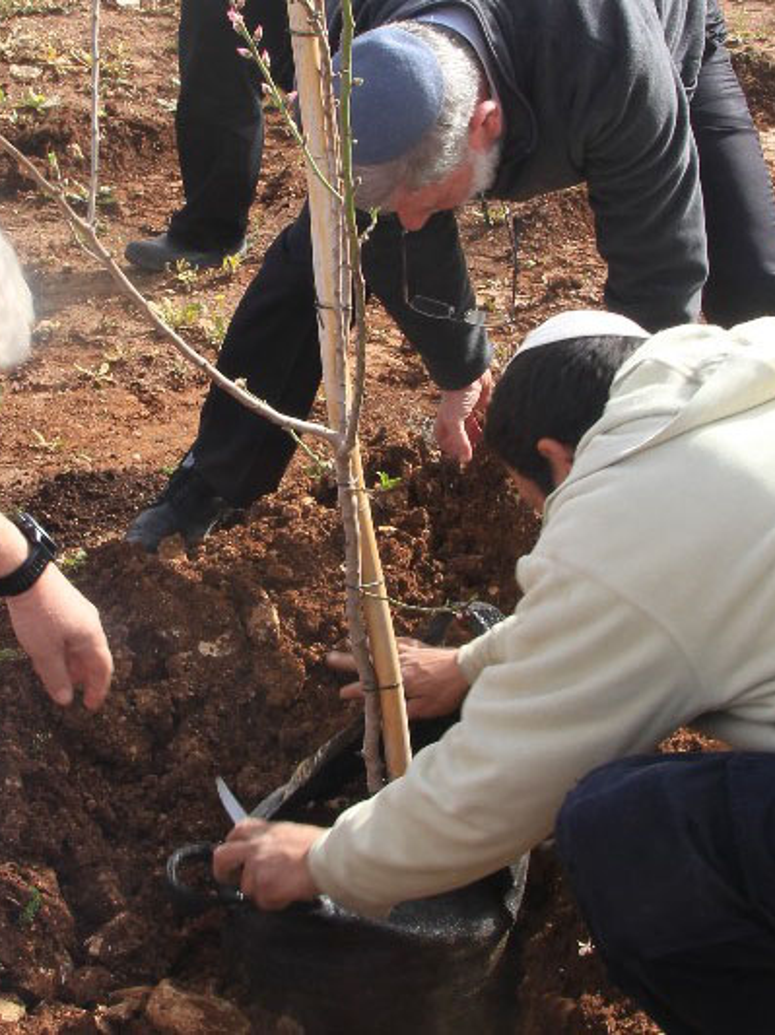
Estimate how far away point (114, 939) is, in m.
2.559
